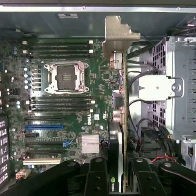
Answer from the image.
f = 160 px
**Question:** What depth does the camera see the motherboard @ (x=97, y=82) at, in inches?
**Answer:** 15.0

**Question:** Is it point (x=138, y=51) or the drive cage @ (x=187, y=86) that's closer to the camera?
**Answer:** drive cage @ (x=187, y=86)

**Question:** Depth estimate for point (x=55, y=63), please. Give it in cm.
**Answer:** 38.1

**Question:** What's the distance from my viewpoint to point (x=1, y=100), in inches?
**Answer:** 14.9

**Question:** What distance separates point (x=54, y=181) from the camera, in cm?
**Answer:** 8.5

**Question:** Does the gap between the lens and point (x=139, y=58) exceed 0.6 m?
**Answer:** Nope

